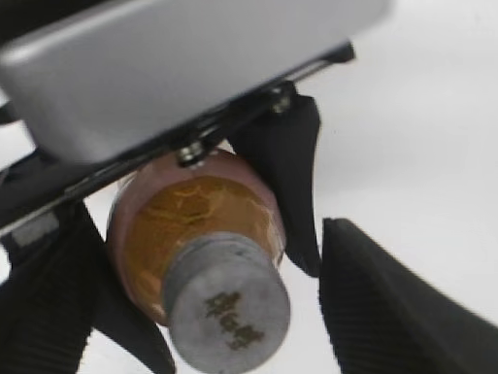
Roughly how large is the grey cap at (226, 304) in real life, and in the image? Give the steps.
Real span ≈ 3.0 cm
Edges: (211, 234), (242, 372)
Span in pixels = √((242 − 211)² + (372 − 234)²) = 141 px
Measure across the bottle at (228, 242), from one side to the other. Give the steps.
Real span ≈ 5.2 cm
Edges: (146, 314), (276, 201)
Span in pixels = √((276 − 146)² + (314 − 201)²) = 172 px
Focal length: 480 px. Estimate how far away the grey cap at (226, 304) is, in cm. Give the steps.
Distance from the camera = focal length × real span ÷ span in pixels = 480 × 3.0 ÷ 141 = 10.2 cm
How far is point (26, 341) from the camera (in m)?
0.076
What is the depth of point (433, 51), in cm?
33.6
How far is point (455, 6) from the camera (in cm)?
33.5
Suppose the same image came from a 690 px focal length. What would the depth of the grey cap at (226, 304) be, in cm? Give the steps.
Distance from the camera = focal length × real span ÷ span in pixels = 690 × 3.0 ÷ 141 = 14.7 cm
